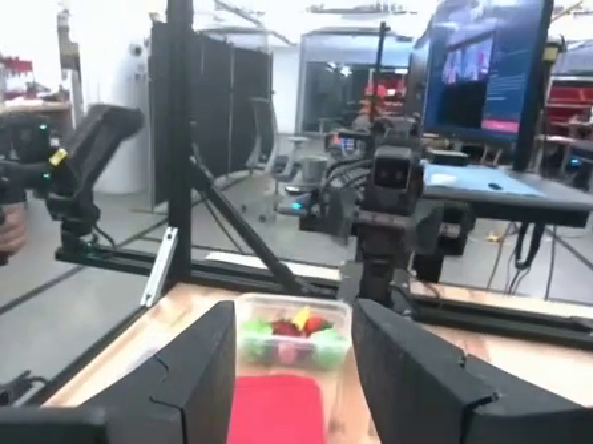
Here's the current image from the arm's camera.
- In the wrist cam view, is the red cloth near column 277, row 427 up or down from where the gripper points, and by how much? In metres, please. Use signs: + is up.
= -0.292
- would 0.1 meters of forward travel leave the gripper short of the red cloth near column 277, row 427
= Yes
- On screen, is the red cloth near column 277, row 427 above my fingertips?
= No
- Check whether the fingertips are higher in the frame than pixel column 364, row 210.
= No
